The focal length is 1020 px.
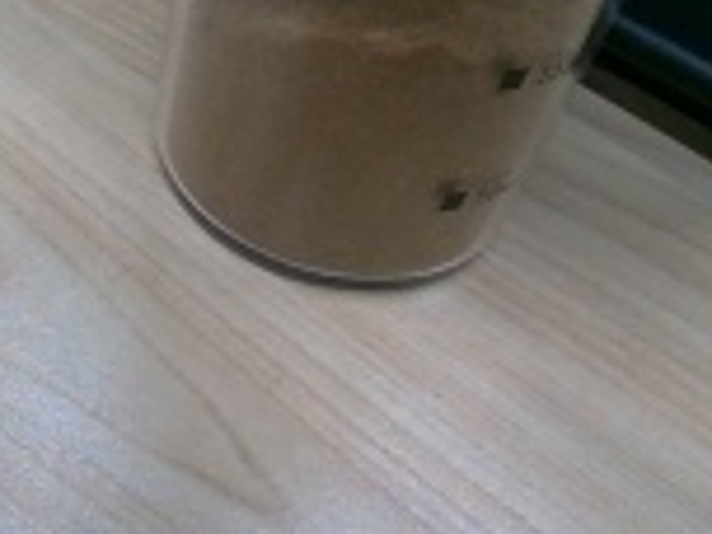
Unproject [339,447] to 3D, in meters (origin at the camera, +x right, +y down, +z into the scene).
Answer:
(-0.002, 0.017, 0.095)

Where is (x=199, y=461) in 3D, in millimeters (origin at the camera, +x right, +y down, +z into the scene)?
(-14, 17, 90)

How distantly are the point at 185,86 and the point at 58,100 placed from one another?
0.02 metres

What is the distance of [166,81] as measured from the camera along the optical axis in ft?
0.35

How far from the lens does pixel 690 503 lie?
10.2cm

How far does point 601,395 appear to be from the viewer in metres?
0.11

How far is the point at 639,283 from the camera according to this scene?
12.1 centimetres

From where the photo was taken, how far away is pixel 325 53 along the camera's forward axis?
0.09 m

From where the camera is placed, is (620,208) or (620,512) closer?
(620,512)

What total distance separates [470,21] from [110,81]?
0.05m

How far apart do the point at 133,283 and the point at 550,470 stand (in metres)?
0.04

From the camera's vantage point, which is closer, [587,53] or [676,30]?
[587,53]

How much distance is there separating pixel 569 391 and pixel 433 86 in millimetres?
37

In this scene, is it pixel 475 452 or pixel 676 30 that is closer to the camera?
pixel 475 452

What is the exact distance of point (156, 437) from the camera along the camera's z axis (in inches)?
3.57

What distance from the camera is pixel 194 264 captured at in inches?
4.13

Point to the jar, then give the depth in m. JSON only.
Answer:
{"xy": [400, 67], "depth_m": 0.088}

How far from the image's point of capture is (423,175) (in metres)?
0.10
